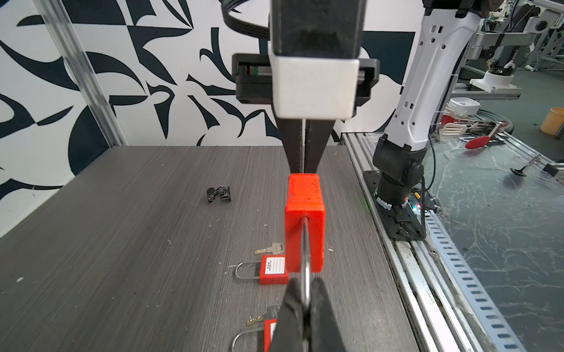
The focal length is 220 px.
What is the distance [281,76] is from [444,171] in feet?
2.12

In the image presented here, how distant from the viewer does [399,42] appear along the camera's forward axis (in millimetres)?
573

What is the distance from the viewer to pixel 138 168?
626mm

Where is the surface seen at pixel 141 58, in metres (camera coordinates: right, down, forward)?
(-0.380, -0.303, 0.635)

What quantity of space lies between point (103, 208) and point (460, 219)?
0.76 meters

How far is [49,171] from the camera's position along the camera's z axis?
58.8 centimetres

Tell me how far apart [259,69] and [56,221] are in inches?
22.68

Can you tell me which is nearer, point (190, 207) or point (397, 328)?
point (397, 328)

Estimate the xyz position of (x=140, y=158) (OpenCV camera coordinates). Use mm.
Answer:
(-393, -49, 667)

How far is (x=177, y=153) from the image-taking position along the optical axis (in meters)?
0.68

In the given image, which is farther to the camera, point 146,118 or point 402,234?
point 146,118

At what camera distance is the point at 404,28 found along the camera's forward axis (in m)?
0.55

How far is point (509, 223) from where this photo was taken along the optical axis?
16.39 inches

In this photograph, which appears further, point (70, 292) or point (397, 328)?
point (70, 292)

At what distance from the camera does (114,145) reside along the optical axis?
76.0 centimetres

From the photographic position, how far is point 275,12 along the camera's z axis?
0.07m

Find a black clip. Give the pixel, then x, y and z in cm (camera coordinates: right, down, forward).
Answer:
(218,195), at (-14.0, 4.0, 52.8)

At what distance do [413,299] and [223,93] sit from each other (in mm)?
657
